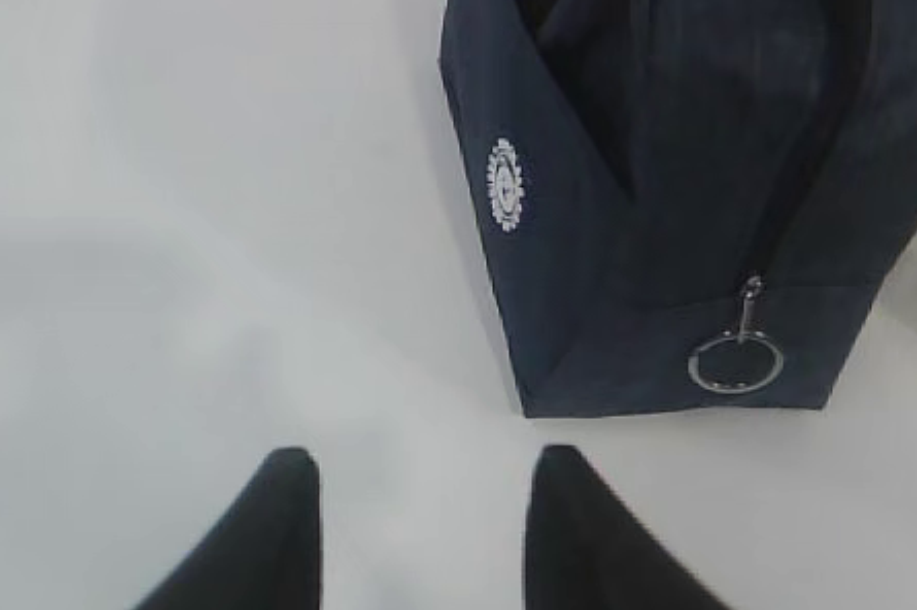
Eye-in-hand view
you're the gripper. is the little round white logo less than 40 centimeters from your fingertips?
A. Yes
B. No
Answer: A
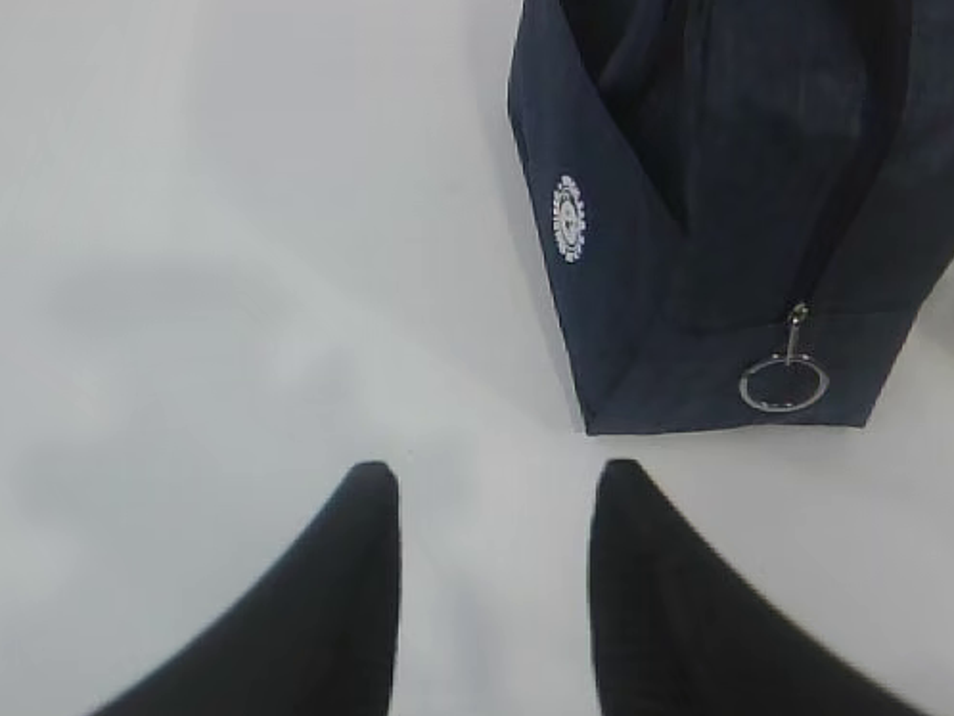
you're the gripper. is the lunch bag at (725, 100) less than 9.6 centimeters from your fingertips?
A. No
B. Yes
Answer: A
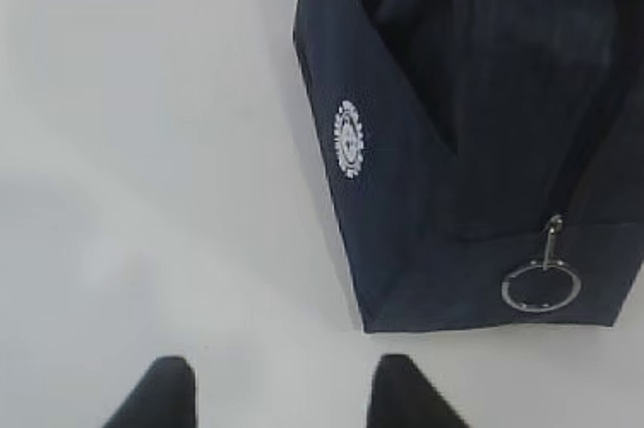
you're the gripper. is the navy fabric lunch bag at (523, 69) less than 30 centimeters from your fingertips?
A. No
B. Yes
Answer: B
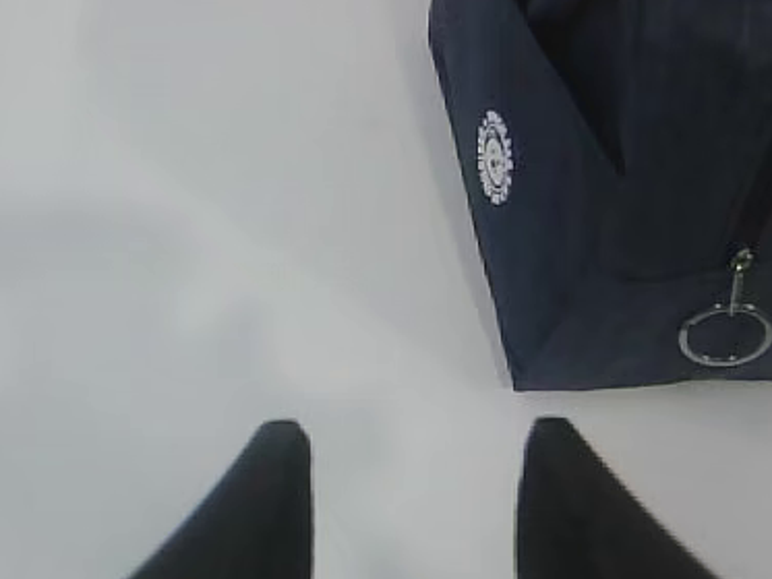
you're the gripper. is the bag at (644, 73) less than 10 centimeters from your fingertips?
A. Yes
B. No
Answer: B
